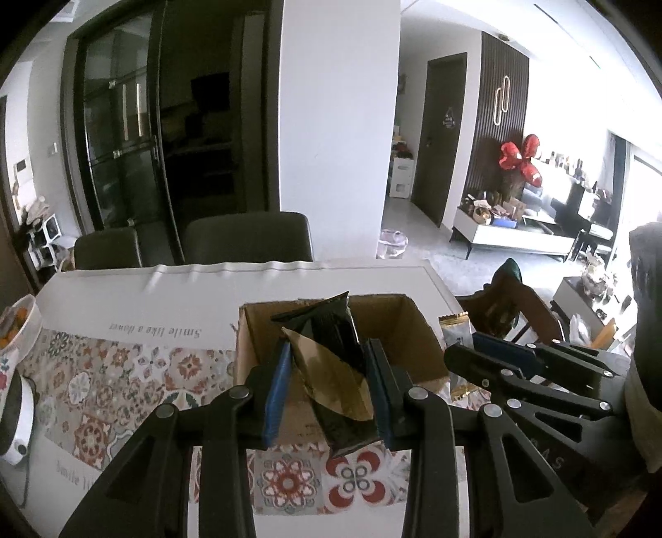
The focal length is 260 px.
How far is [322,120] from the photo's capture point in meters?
1.080

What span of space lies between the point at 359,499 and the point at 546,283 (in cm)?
278.9

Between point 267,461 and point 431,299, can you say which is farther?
point 431,299

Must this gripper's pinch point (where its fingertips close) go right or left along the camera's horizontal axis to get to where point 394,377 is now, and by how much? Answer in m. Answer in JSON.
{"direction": "right", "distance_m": 0.026}

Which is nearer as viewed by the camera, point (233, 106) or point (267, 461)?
point (267, 461)

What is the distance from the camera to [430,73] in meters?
2.226

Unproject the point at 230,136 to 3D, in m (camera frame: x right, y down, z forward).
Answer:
(-0.575, -0.851, 1.243)

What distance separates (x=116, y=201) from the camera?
124.6cm

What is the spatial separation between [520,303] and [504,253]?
2290mm

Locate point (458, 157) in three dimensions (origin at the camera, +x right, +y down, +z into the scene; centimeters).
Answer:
(133.2, -126.4, 213.5)

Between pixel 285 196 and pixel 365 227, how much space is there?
503mm

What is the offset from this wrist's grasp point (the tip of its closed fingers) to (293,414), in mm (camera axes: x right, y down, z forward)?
(-34, 96, 95)

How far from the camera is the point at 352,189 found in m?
1.331

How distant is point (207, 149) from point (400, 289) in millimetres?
1376

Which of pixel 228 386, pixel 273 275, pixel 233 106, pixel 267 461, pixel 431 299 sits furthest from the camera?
pixel 233 106

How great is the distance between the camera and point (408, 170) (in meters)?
3.180

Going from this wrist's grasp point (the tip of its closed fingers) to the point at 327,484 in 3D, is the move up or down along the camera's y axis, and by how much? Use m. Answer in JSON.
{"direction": "down", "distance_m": 0.236}

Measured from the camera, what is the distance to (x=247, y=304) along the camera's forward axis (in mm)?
318

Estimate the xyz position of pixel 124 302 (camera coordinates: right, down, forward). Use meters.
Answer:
(-0.533, 0.054, 0.508)

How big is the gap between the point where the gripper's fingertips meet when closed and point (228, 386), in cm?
32.8

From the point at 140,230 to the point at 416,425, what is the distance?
1935mm

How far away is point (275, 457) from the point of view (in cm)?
28.9

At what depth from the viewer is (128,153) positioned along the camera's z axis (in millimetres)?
1072

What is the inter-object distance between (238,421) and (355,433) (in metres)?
0.065

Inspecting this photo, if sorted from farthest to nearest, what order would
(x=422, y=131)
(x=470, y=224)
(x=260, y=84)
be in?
(x=422, y=131)
(x=470, y=224)
(x=260, y=84)

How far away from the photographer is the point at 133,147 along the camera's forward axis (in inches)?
41.70

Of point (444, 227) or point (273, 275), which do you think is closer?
point (273, 275)
